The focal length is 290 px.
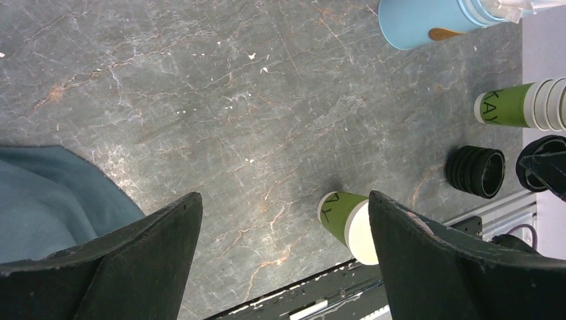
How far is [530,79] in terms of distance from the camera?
2.081ft

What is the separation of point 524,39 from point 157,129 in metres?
0.749

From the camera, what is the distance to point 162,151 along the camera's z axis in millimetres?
365

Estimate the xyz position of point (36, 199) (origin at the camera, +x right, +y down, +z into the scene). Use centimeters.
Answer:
(-22.0, 3.3, 25.0)

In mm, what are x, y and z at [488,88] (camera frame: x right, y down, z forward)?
(411, -149, 585)

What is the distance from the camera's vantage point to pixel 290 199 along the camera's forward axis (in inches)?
17.39

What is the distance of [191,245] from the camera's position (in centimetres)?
13.2

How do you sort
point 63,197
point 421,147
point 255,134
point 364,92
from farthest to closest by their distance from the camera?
point 421,147, point 364,92, point 255,134, point 63,197

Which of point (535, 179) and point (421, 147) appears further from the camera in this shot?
point (421, 147)

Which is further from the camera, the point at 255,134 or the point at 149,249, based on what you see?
the point at 255,134

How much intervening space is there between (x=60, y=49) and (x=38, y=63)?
0.088ft

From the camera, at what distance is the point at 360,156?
482 mm

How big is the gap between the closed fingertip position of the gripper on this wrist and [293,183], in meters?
0.292

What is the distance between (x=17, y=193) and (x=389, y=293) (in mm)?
307

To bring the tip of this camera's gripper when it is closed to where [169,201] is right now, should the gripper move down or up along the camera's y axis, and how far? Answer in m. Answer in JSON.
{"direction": "down", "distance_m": 0.035}

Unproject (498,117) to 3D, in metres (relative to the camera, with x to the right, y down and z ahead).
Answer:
(0.394, -0.081, 0.534)

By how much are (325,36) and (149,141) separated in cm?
29.1

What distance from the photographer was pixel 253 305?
0.438m

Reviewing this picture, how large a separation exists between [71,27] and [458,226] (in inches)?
28.09

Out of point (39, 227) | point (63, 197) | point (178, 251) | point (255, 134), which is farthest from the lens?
point (255, 134)

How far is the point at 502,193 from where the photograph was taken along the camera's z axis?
64.4 cm

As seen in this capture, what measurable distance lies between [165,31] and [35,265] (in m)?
0.352

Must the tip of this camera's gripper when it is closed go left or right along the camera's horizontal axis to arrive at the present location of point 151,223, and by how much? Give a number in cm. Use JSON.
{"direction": "left", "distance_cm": 4.5}

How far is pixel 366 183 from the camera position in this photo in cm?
49.3

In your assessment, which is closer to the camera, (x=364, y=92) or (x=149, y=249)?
(x=149, y=249)

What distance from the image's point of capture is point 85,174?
0.320 meters

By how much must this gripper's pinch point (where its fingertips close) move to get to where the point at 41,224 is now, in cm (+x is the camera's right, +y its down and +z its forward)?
(-20.9, 3.6, 9.5)
